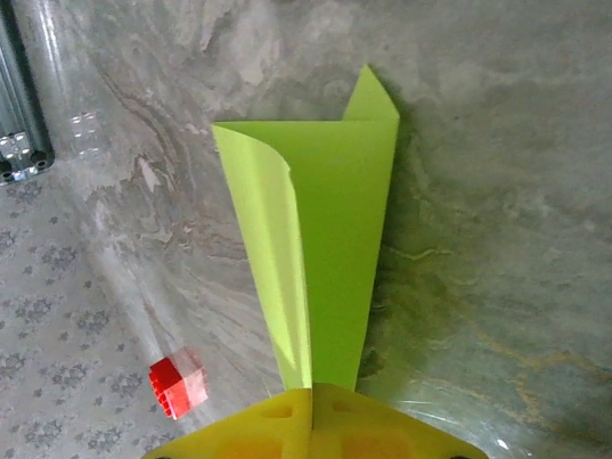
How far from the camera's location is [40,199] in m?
0.69

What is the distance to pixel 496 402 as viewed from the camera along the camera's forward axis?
0.302 feet

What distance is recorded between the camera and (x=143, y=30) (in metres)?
0.15

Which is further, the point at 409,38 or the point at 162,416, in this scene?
the point at 162,416

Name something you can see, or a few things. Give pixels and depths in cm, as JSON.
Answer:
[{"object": "small red block", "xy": [177, 384], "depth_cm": 42.0}, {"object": "table", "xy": [533, 194], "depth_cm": 6.7}]

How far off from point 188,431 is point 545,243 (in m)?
0.62

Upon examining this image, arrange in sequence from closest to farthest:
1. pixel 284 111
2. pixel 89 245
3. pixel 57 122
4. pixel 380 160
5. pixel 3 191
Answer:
1. pixel 380 160
2. pixel 284 111
3. pixel 57 122
4. pixel 89 245
5. pixel 3 191

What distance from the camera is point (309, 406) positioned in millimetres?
80

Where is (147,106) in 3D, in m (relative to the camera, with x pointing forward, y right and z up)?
(0.183, -0.065, 0.050)

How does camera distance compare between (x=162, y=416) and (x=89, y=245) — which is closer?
(x=89, y=245)

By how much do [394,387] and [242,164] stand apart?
7.8cm

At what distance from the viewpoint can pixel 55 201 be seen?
686 mm

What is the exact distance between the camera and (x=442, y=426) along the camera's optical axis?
11.1 cm

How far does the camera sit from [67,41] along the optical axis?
236mm

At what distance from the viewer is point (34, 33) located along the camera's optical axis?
293 mm

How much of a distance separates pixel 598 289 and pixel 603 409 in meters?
0.02

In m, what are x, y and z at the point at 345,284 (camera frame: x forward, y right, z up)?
(0.104, 0.009, -0.013)

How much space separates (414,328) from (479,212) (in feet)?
0.13
